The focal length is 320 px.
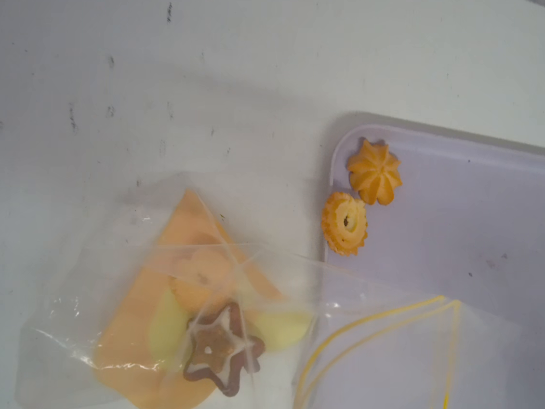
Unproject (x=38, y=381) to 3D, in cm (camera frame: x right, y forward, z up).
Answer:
(-14.4, 18.7, -10.2)

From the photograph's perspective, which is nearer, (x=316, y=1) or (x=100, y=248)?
(x=100, y=248)

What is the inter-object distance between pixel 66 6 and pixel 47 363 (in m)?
0.224

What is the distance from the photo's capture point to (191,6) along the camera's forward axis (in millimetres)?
259

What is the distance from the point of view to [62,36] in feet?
0.775

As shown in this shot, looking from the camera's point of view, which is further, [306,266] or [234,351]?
[306,266]

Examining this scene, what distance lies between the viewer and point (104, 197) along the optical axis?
220 mm

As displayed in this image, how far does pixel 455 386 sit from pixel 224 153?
9.64 inches

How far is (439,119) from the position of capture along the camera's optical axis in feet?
0.926

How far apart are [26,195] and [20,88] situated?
67 mm

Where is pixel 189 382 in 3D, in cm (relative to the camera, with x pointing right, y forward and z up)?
(-5.3, 19.4, -10.7)

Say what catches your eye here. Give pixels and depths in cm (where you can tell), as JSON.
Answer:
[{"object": "ring", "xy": [344, 223]}, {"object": "swirl", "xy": [374, 179], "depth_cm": 24.7}, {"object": "clear resealable bag", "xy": [140, 340]}]

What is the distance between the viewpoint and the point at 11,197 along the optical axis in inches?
8.23

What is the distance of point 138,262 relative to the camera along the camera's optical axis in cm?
21.0

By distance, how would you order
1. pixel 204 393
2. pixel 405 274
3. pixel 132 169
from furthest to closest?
pixel 405 274 > pixel 132 169 > pixel 204 393

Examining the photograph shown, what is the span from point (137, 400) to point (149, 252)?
8.7 centimetres

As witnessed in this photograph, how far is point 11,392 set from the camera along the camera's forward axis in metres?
0.187

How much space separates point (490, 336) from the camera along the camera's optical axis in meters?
0.253
